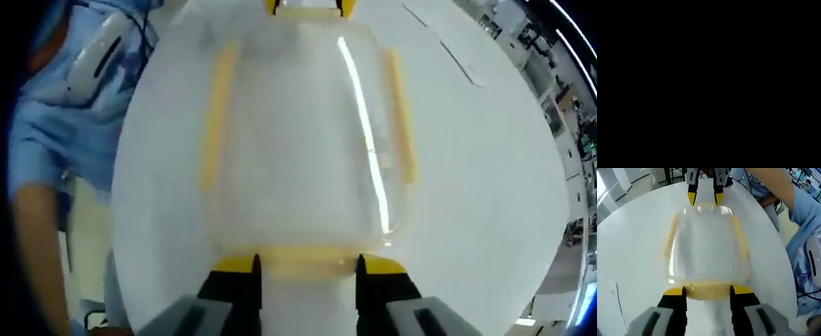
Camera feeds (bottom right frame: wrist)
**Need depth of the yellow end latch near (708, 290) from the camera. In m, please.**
0.11 m

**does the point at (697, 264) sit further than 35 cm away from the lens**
no

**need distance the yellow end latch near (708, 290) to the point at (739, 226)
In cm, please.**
20 cm

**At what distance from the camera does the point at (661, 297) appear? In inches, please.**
7 in

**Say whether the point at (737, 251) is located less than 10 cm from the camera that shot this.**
no

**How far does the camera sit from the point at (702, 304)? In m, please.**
0.17 m

